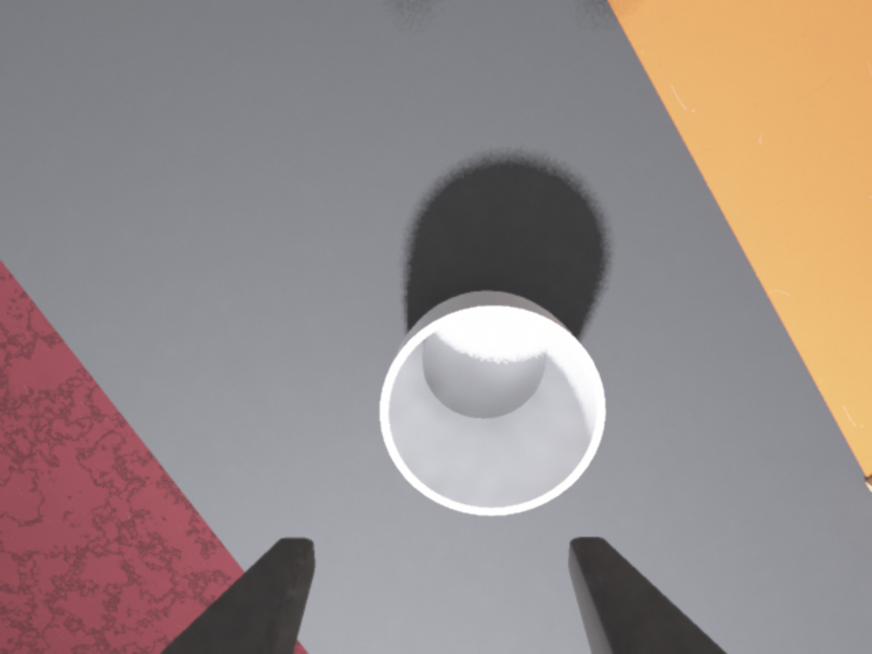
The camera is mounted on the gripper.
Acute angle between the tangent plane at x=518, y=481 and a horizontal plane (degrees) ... 88°
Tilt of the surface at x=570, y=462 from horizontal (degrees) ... 89°
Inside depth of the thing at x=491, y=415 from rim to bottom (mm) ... 64 mm
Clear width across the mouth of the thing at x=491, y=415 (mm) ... 76 mm
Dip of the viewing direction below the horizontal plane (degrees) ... 75°
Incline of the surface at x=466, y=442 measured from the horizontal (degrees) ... 77°
